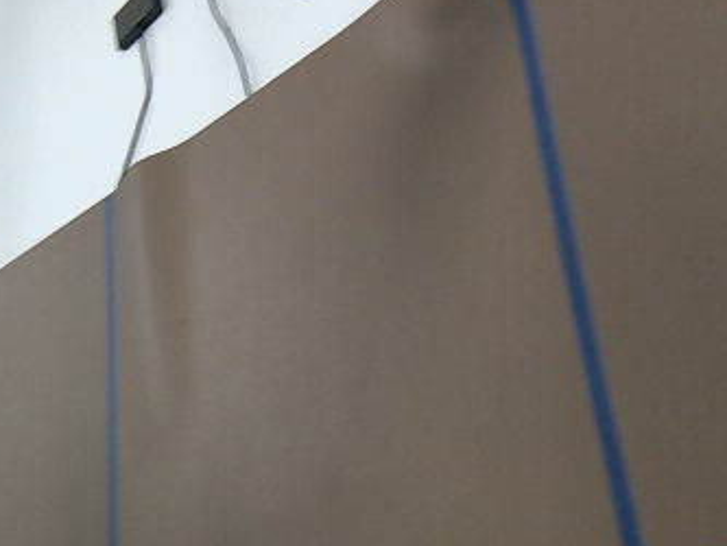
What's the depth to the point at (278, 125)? 71.3 cm
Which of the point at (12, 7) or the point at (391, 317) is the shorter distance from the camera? The point at (391, 317)
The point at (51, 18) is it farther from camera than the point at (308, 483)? Yes
